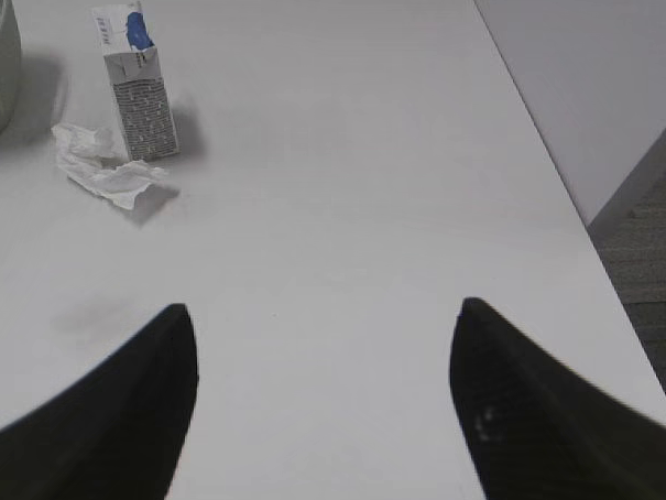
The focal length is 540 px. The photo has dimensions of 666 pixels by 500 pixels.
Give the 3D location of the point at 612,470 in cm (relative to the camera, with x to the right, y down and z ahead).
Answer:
(3.2, 2.5, 6.2)

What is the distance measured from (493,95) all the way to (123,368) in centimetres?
53.0

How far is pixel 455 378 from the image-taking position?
0.393 feet

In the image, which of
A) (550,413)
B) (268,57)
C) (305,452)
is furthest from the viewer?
(268,57)

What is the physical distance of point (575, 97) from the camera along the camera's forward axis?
46.8 cm

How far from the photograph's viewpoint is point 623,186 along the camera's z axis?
1.368 feet

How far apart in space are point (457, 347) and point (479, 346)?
0.015 metres

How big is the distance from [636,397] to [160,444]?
1.181 ft

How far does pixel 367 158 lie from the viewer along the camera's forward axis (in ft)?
1.580

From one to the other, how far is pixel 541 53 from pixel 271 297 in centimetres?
35.5

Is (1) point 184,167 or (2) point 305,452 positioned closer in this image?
(2) point 305,452

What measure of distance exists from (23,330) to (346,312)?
215 millimetres

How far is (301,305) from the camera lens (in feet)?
1.271

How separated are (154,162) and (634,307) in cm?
117.2

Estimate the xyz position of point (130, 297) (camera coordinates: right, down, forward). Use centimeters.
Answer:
(-14.2, 3.3, 38.1)

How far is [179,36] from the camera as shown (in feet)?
1.862

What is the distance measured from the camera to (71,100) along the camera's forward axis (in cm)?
49.5

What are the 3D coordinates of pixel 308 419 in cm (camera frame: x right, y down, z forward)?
(-1.5, 10.5, 34.1)

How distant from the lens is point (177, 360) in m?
0.107

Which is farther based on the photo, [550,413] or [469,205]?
[469,205]

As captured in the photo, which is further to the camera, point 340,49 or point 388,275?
point 340,49

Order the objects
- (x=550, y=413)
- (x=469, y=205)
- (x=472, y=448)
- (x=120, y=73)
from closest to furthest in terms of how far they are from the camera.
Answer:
(x=550, y=413), (x=472, y=448), (x=120, y=73), (x=469, y=205)

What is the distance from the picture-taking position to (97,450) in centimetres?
7.4
